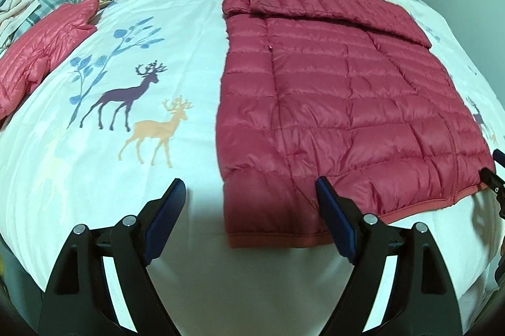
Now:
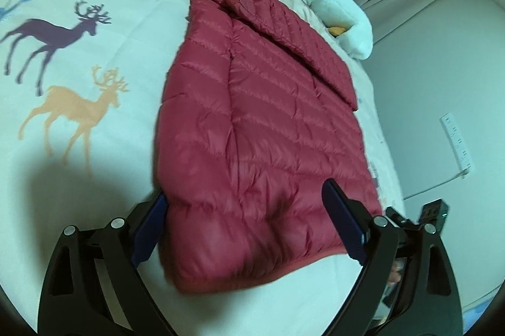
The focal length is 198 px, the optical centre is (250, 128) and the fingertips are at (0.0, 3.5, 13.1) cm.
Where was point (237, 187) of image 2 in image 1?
[285, 151]
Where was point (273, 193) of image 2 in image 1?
[322, 150]
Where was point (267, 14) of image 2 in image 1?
out of view
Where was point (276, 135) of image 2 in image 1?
[322, 98]
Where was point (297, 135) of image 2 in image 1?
[351, 91]
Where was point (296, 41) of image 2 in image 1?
[331, 8]
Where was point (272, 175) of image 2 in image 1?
[319, 134]
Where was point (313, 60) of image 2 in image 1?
[358, 17]
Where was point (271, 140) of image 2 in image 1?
[313, 104]
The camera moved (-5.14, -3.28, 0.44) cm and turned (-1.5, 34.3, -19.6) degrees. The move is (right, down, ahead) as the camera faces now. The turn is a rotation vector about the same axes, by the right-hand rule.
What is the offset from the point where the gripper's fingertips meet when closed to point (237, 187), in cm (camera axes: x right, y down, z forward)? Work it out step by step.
Match in image 1: (285, 151)
Lens distortion: small
Without the rotation = (285, 151) rotated by (1.5, -34.3, 19.6) degrees = (153, 137)
Disparity in x = 153 - 237 = -84 px
Pixels from centre = 153 - 250 = -97 px
Depth = (focal length * move right - pixels from centre * move ahead) / disparity = (198 * (-5.14) - (-97) * 0.44) / (-84) = (-1017.72 - (-42.68)) / (-84) = -975.04 / (-84) = 11.6 cm
Right of the camera = (x - centre x) * depth / focal length = (237 - 250) * 11.6 / 198 = -0.8 cm
Down from the camera = (y - centre y) * depth / focal length = (187 - 128) * 11.6 / 198 = 3.5 cm
From the fingertips = (right, down, depth) - fingertips = (-0.8, 3.5, 11.6) - (0.0, 3.5, 13.1) = (-0.8, 0.0, -1.5) cm
Is that point where the fingertips would close? yes
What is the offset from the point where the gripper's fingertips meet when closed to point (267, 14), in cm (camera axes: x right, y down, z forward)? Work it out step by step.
Match in image 1: out of view, so can't triangulate
Estimated depth: about 25.7 cm
Right of the camera: about 2.4 cm
Down from the camera: about -16.9 cm
From the fingertips = (right, down, depth) - fingertips = (2.4, -16.9, 25.7) - (0.0, 3.5, 13.1) = (2.4, -20.4, 12.6) cm
Is that point where the fingertips would close? no
